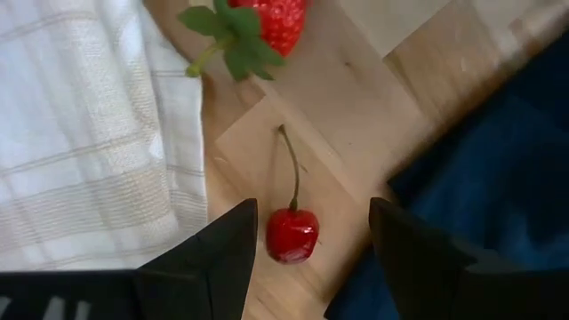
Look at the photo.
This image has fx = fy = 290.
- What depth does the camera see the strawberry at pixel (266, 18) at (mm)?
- 85 mm
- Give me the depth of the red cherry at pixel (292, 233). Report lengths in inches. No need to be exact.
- 4 in
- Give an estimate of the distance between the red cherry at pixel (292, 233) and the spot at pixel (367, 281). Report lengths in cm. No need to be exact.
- 4 cm
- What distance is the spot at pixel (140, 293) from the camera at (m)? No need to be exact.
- 0.04 m
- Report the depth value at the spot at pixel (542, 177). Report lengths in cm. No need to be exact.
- 11 cm
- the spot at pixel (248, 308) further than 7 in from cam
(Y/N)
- N
